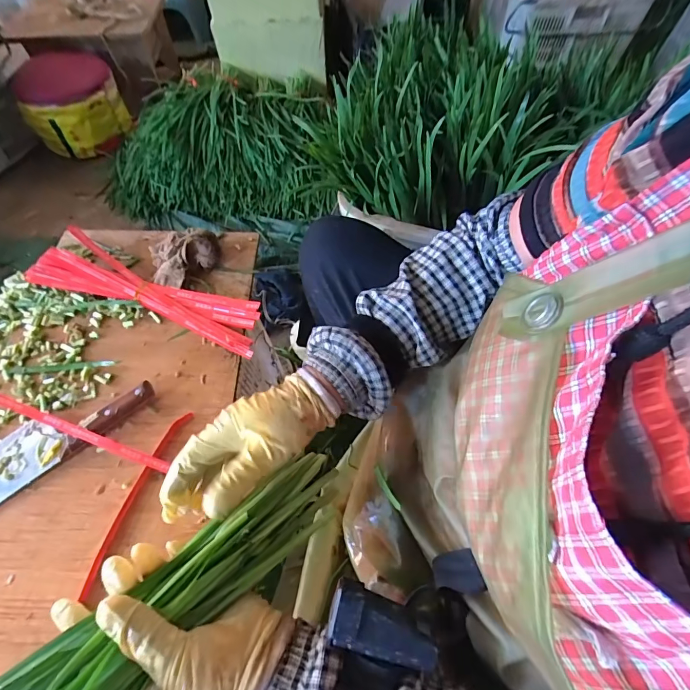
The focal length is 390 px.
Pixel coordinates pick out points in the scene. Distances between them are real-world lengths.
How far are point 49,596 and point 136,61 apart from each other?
147.6 centimetres

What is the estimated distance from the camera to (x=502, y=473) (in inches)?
8.43

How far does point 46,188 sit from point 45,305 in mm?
917

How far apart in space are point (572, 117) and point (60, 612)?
974 millimetres

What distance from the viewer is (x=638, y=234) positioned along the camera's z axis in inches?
7.50

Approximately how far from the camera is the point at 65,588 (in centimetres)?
40.6

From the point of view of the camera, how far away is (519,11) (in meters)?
1.324

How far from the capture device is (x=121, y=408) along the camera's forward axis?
1.587 ft

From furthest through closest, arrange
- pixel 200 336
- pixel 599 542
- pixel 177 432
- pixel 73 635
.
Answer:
1. pixel 200 336
2. pixel 177 432
3. pixel 73 635
4. pixel 599 542

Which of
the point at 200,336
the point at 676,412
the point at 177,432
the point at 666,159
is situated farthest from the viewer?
the point at 200,336

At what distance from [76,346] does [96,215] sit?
840mm

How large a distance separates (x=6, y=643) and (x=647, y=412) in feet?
1.884

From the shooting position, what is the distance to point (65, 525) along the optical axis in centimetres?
43.9

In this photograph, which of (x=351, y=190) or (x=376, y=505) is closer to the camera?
(x=376, y=505)

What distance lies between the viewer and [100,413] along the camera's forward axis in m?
0.478

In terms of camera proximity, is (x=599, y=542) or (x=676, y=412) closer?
(x=599, y=542)

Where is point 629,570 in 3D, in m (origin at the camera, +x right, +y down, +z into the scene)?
(0.096, 0.076, 0.131)

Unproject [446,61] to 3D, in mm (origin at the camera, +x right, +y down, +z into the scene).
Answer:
(196, -544, 751)

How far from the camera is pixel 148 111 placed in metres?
1.142

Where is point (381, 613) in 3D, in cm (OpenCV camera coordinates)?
(2.5, 18.1, 26.3)

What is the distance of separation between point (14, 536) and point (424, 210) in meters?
0.729

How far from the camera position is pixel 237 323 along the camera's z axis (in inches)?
22.21
